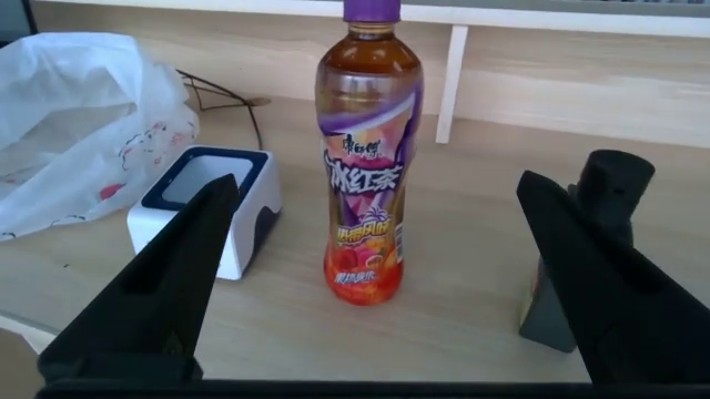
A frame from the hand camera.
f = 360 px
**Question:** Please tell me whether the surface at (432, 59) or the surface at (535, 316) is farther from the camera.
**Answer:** The surface at (432, 59)

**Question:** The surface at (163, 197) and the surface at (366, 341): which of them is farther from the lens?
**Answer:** The surface at (163, 197)

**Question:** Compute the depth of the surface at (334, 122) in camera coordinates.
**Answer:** 7.7 in

